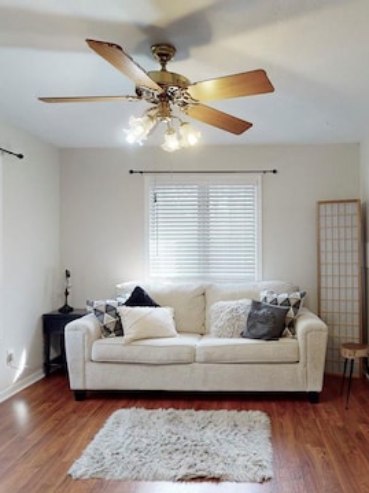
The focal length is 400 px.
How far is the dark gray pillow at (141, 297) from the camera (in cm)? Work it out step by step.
Edge pixels: (122, 304), (159, 305)
Physical span ≈ 34.9 cm
Span in the image = √((159 − 122)² + (305 − 304)²) = 37 px
Distance from the camera = focal length × physical span / span in the image = 400 × 34.9 / 37 = 377.3 cm
